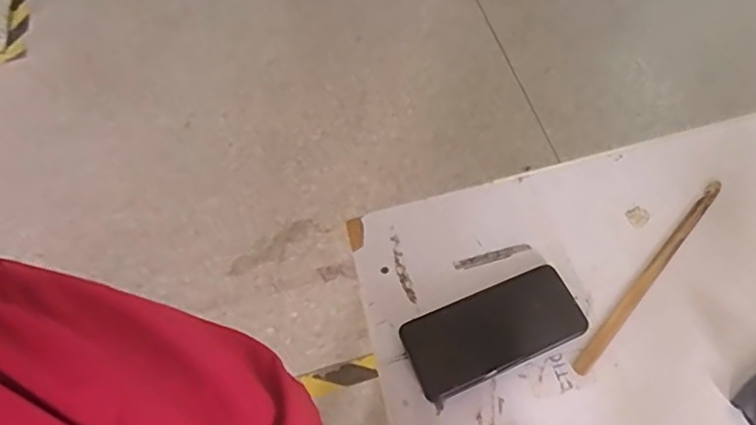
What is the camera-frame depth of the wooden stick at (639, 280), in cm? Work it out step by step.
Edge pixels: (717, 180), (575, 373)
True size across the view ≈ 24.0 cm
Apparent size = √((717 − 575)² + (373 − 180)²) = 240 px
Focal length ≈ 590 px
Depth = focal length × true size ÷ apparent size = 590 × 24.0 ÷ 240 = 59.0 cm
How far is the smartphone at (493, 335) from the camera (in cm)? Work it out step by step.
Edge pixels: (413, 370), (570, 291)
True size across the view ≈ 16.5 cm
Apparent size = √((570 − 413)² + (370 − 291)²) = 176 px
Depth = focal length × true size ÷ apparent size = 590 × 16.5 ÷ 176 = 55.3 cm
